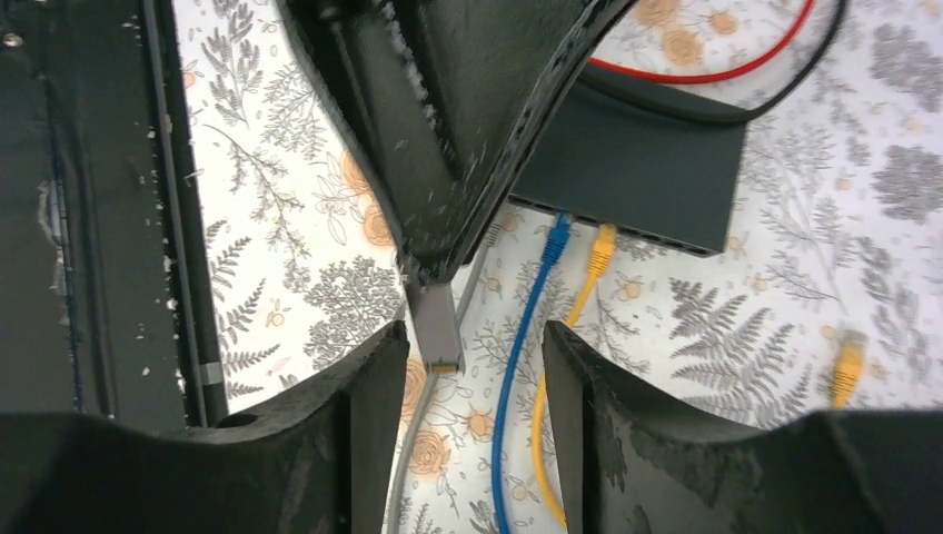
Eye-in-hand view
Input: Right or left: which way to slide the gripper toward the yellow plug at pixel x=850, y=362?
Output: Right
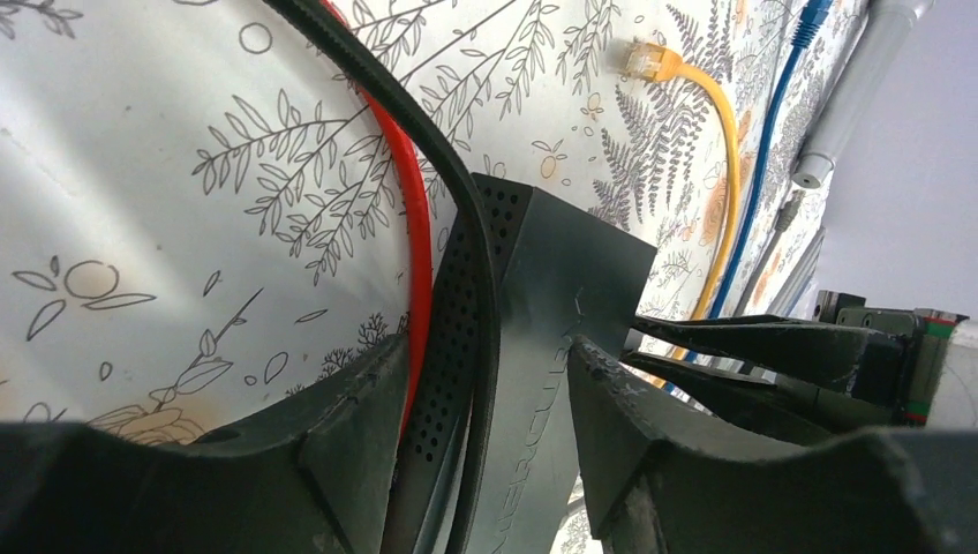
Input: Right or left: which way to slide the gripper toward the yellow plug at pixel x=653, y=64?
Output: Right
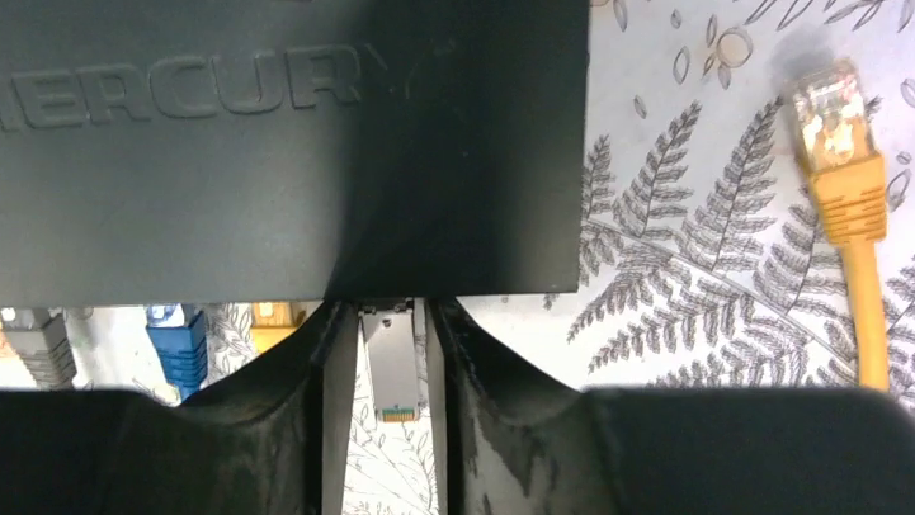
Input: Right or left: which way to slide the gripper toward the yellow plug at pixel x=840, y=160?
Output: Right
